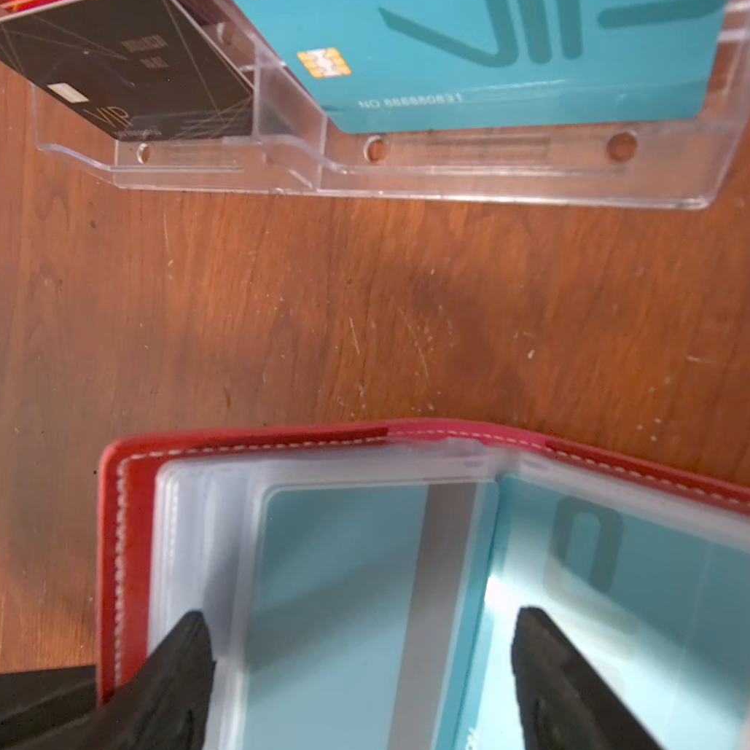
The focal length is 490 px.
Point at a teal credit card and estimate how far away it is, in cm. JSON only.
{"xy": [431, 29], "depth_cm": 9.4}
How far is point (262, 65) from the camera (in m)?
0.120
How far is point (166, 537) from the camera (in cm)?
8.9
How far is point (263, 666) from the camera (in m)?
0.099
